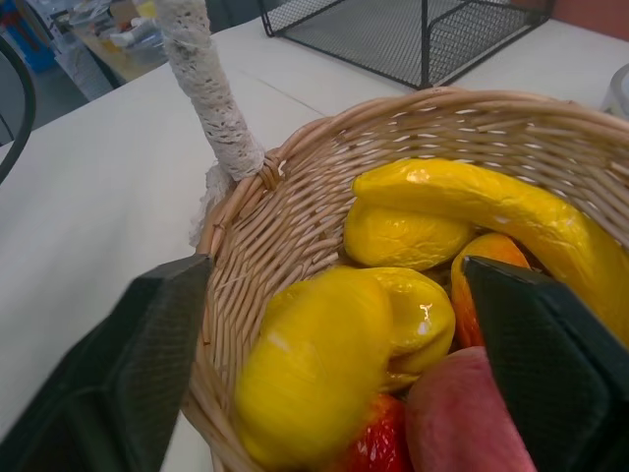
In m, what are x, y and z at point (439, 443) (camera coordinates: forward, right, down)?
(0.118, 0.040, 0.064)

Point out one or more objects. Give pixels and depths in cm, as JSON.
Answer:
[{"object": "long yellow fruit", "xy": [490, 206], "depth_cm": 18.5}, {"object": "yellow lemon", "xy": [324, 365], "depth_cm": 12.9}]

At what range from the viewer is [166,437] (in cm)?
7.0

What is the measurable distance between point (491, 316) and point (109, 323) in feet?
0.26

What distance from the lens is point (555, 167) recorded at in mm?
194

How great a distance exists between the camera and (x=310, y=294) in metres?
0.15

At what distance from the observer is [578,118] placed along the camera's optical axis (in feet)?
0.58

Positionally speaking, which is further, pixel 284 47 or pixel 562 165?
pixel 284 47

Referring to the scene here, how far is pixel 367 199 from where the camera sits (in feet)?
0.64

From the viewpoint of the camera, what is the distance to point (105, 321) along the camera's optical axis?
0.07 metres

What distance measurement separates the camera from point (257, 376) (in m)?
0.13

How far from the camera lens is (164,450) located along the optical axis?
0.07m

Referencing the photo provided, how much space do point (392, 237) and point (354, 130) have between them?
6.4 centimetres

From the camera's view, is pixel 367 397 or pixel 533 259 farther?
pixel 533 259

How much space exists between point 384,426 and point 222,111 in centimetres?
13.2

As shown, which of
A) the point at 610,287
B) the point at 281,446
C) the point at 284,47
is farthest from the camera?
the point at 284,47

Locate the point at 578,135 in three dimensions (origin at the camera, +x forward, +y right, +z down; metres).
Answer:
(0.181, 0.127, -0.048)

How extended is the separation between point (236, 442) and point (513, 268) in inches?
3.88
